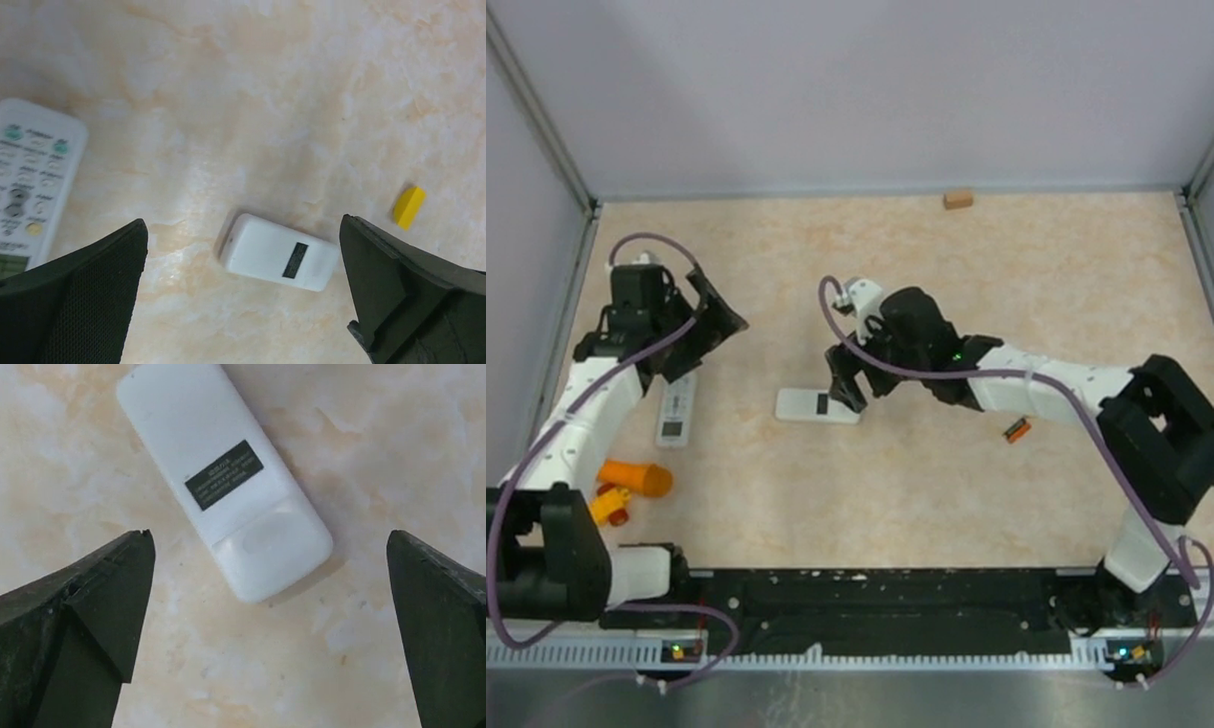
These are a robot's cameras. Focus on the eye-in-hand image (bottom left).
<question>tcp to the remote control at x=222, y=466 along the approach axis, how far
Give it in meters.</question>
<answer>0.065</answer>
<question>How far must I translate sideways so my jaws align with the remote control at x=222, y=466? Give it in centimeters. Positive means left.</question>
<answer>2.3</answer>
